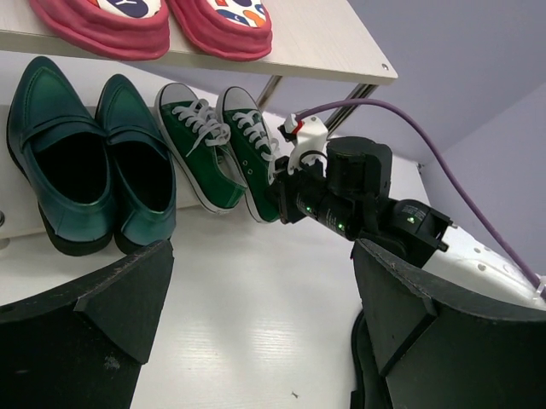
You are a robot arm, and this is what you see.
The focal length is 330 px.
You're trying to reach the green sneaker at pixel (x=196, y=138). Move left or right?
left
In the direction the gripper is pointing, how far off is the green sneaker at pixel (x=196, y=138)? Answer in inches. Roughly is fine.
about 13 in
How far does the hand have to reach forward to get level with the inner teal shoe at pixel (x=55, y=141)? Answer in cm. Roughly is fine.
about 22 cm
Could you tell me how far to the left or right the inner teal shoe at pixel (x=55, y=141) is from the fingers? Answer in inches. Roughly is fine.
left: 10 in
